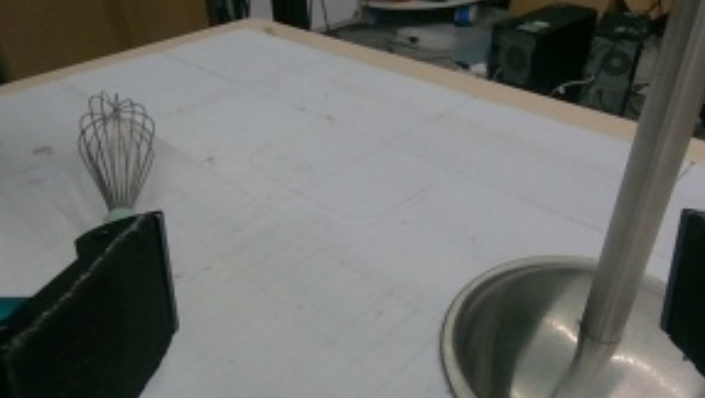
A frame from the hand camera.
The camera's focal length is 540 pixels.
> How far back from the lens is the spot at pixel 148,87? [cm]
58.3
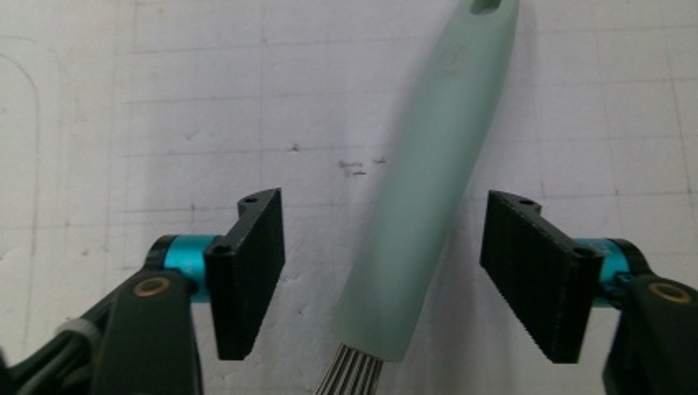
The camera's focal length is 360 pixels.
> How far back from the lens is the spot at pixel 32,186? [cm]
12.8
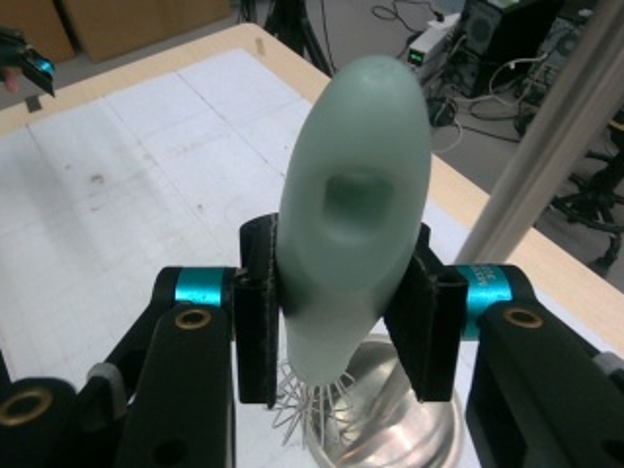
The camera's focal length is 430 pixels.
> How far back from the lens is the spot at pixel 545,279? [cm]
51.4
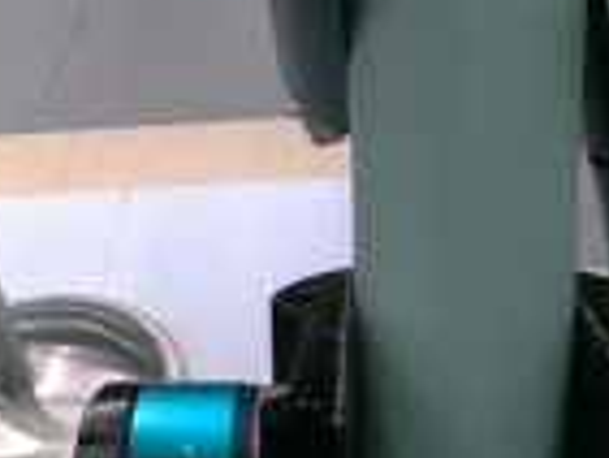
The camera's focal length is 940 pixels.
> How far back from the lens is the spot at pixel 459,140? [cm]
8.6
